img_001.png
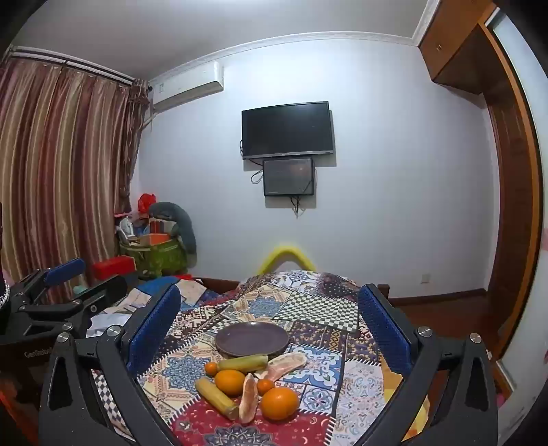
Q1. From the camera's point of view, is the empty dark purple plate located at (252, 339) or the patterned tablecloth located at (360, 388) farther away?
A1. empty dark purple plate

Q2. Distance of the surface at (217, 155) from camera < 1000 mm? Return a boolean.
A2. false

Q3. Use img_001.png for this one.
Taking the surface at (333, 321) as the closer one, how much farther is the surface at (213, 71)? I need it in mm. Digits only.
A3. 937

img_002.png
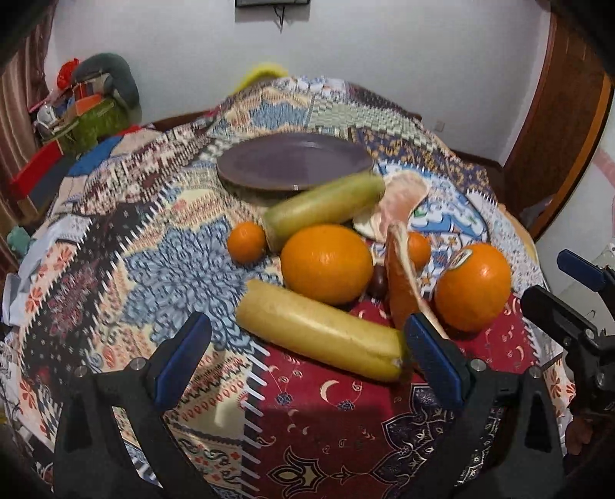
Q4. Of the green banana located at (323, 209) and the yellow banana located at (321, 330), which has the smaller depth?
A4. yellow banana

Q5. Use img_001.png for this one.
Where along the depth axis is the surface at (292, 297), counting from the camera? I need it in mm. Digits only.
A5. 757

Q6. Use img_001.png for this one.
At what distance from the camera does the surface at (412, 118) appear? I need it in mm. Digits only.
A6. 1265

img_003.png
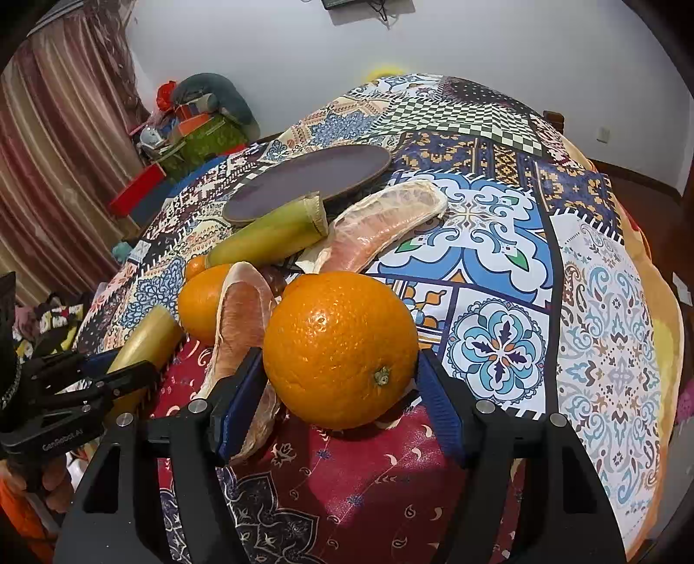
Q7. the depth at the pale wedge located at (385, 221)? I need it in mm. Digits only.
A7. 180

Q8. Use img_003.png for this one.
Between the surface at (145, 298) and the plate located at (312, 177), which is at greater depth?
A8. plate located at (312, 177)

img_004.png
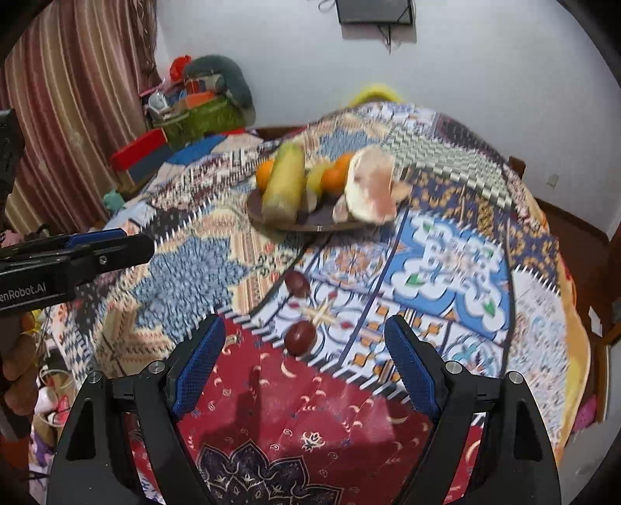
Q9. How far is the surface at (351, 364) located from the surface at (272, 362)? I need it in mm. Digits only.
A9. 55

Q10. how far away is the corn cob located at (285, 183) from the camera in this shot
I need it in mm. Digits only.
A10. 227

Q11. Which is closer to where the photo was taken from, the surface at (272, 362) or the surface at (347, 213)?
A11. surface at (272, 362)

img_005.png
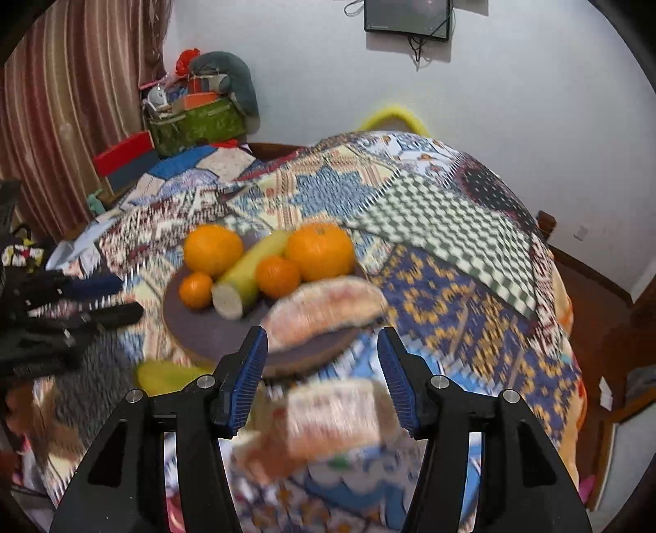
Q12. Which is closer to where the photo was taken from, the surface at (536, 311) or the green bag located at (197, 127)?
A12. surface at (536, 311)

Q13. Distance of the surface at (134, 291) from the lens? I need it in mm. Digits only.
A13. 217

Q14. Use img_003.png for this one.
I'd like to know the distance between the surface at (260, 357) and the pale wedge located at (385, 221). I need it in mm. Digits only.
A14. 124

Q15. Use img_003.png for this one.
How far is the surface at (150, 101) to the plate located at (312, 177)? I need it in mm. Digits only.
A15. 2152

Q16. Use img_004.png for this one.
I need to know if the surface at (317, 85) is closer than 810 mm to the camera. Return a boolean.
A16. false

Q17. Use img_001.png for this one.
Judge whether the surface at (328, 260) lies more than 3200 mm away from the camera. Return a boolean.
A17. false

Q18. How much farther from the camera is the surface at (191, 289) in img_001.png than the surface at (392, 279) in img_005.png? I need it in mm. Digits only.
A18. 929

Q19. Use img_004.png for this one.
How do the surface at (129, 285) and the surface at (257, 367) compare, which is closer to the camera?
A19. surface at (257, 367)

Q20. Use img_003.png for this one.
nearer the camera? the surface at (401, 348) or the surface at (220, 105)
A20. surface at (401, 348)

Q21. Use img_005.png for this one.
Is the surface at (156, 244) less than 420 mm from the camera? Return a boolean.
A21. true

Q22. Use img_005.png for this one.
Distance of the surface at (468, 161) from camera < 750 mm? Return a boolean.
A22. true

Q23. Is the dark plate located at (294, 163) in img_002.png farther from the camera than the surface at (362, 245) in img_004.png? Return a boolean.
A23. true

